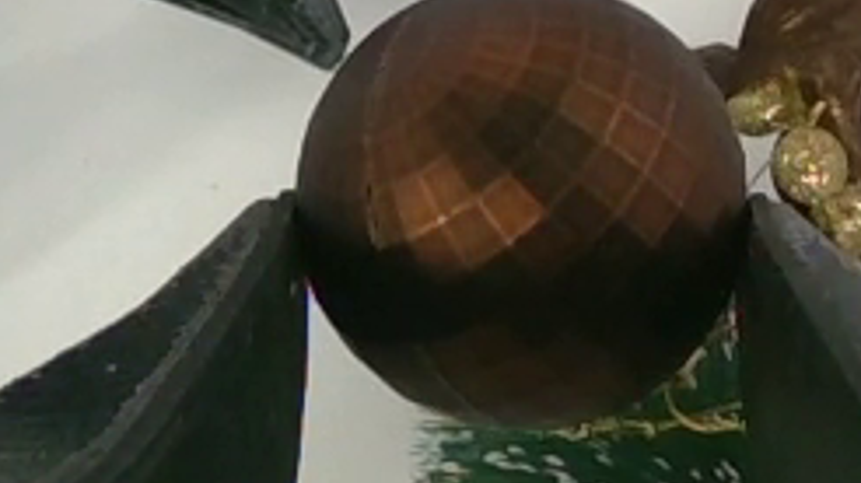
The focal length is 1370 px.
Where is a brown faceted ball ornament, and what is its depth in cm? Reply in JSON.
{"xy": [526, 169], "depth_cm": 13.3}
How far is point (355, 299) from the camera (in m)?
0.138
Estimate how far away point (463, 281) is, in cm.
13.2
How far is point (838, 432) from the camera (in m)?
0.093
